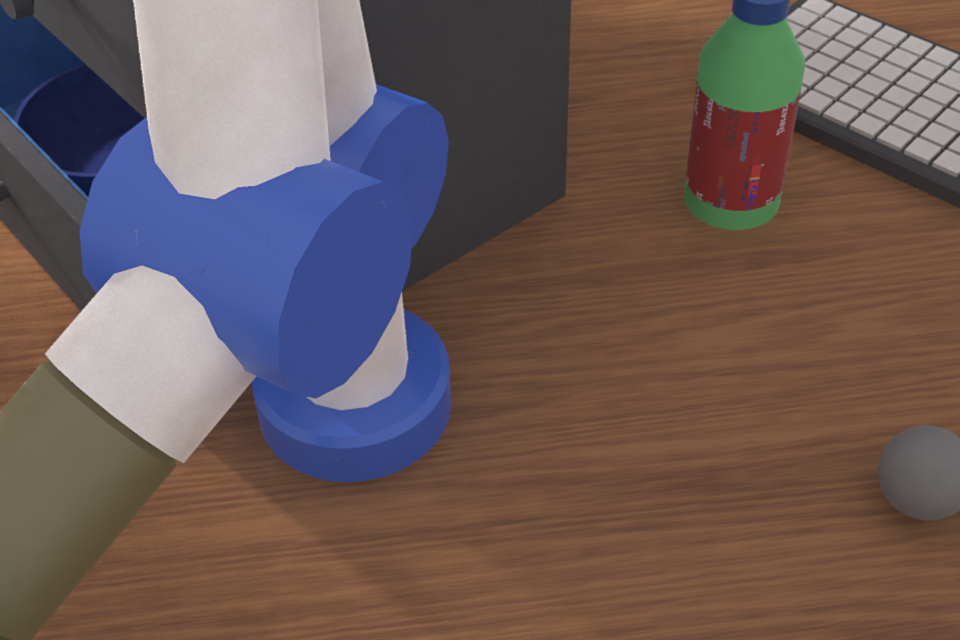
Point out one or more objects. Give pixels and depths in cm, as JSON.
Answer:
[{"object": "ball", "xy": [922, 472], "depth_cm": 61.1}]

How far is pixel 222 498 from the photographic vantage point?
2.162ft

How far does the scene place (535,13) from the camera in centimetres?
69.9

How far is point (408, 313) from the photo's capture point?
69.6 cm

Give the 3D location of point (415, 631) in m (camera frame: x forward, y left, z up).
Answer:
(0.604, 0.030, -0.143)

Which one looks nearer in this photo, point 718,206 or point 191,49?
point 191,49

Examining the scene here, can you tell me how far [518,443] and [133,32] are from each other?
0.28m

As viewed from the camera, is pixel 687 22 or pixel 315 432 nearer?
pixel 315 432

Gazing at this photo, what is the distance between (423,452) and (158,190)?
0.903ft

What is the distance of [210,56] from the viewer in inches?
16.05

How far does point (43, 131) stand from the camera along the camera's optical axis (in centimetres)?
81.9

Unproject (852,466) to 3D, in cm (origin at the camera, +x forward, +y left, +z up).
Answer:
(66.3, -18.7, -7.4)

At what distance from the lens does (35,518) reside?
0.41m

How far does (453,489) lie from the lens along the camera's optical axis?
659mm

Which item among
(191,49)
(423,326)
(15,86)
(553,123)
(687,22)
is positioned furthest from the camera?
(687,22)

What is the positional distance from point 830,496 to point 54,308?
43.9 cm

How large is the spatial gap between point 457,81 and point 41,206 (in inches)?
8.90

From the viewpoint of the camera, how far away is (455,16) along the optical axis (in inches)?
25.99
